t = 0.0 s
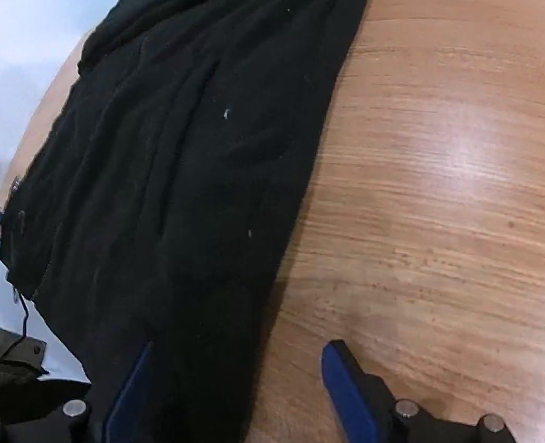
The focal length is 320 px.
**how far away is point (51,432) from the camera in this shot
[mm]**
about 50 mm

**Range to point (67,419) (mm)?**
about 56 mm

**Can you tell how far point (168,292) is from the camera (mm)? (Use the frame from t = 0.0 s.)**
about 162 mm

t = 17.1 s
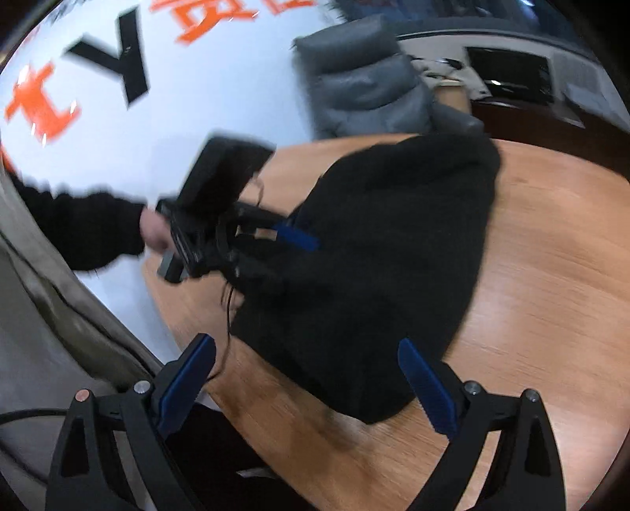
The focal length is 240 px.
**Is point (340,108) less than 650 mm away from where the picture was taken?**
no

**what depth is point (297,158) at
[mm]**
about 713 mm

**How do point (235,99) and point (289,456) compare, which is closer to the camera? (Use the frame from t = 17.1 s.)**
point (289,456)

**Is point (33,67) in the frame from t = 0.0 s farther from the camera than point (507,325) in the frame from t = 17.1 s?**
yes

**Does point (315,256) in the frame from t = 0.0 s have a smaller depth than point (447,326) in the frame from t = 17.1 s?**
yes

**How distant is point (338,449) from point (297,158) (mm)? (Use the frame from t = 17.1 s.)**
about 746 mm

